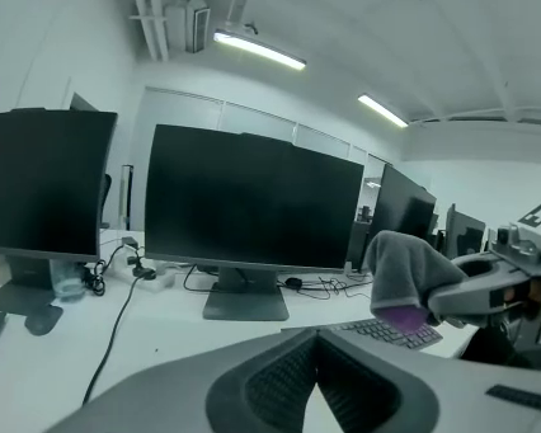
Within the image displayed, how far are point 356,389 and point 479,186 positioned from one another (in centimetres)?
413.5

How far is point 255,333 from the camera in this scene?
1.257ft

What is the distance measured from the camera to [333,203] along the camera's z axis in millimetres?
489

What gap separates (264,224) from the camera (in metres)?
0.479

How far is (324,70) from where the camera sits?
3.070m

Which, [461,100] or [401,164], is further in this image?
[401,164]

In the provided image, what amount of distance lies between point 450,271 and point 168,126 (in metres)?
0.581

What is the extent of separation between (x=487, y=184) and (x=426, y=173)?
129.6 cm

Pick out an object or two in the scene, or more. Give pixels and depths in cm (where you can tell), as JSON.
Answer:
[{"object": "keyboard", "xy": [395, 333]}, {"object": "cloth", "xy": [400, 273], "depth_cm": 14.4}]

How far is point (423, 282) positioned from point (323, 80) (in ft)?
13.202

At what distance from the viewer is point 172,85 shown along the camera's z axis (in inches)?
100.55

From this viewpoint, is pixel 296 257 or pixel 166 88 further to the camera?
pixel 166 88

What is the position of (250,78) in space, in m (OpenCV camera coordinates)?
(-0.396, -2.221, 2.829)

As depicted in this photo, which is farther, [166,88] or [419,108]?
[419,108]

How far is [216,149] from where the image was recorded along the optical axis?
1.467 feet

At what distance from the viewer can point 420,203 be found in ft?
2.296

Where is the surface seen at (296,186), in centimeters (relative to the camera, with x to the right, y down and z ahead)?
(6.3, -7.7, 47.4)

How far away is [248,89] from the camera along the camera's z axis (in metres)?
2.852
